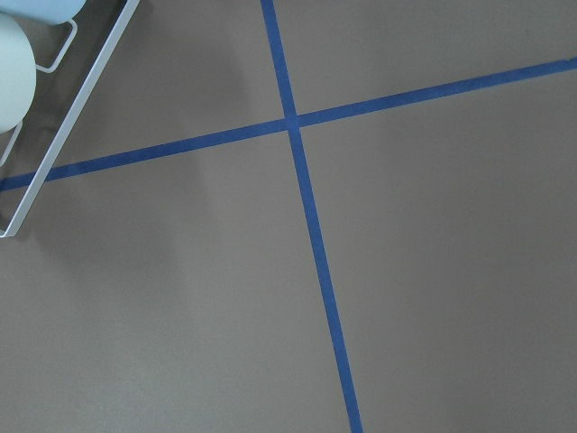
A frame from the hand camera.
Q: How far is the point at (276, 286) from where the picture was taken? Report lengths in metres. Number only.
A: 0.352
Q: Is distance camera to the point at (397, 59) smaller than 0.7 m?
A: yes
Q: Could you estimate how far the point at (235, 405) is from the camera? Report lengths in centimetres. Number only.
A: 35.6
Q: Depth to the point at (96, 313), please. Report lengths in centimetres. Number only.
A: 35.1
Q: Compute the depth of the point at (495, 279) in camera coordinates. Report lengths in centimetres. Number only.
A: 35.4
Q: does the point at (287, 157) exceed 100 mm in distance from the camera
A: yes
